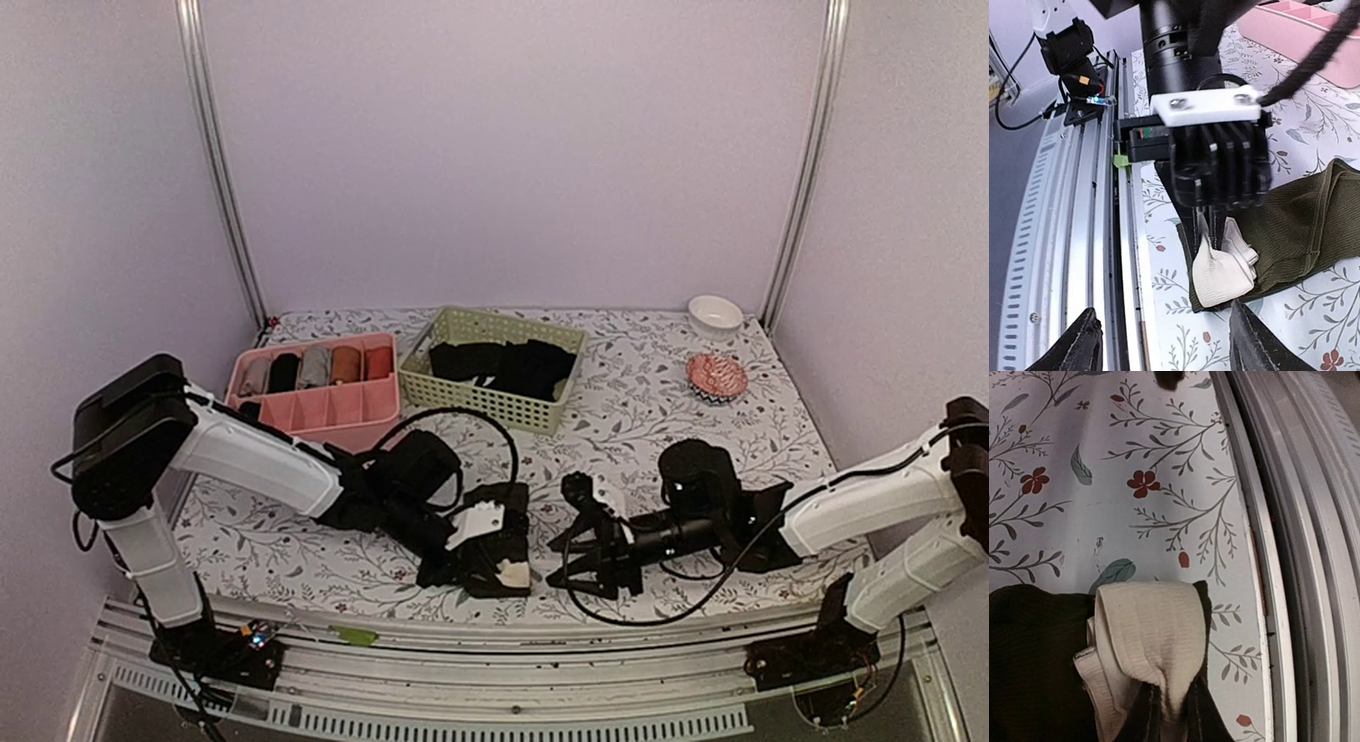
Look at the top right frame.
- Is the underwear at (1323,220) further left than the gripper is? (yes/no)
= no
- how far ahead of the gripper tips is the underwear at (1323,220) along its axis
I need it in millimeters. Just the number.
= 83
